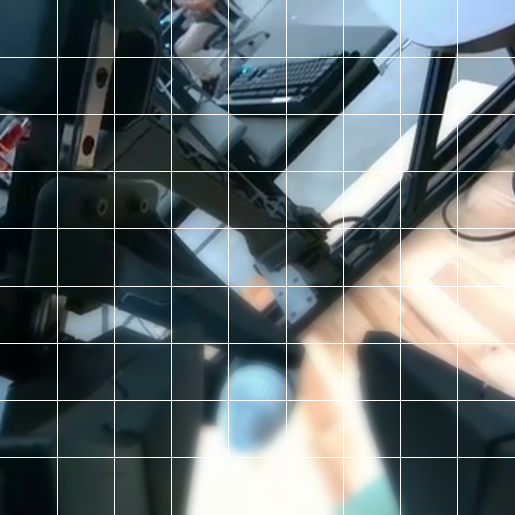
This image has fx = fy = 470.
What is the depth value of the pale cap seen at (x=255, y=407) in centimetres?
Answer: Close to 11 cm.
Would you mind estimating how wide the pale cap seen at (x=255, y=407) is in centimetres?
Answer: That'd be about 2 cm.
